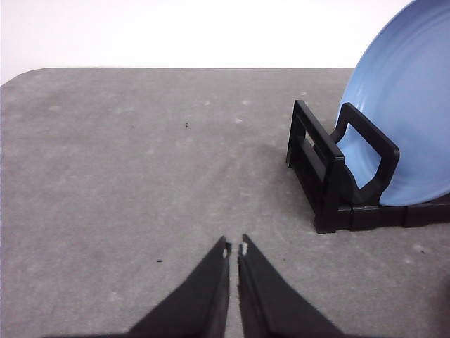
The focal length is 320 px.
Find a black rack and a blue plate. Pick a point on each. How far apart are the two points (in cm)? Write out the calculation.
Black rack: at (342, 205), depth ≈ 28.6 cm
Blue plate: at (399, 84), depth ≈ 33.6 cm
Gap in the image plane ≈ 14.3 cm
Depth gap = 33.6 − 28.6 = 5.0 cm
Total distance = √(gap in the image plane² + depth gap²) = √(14.3² + 5.0²) = 15.1 cm
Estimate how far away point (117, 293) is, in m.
0.23
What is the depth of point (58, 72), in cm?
65.4
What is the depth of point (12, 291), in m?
0.23
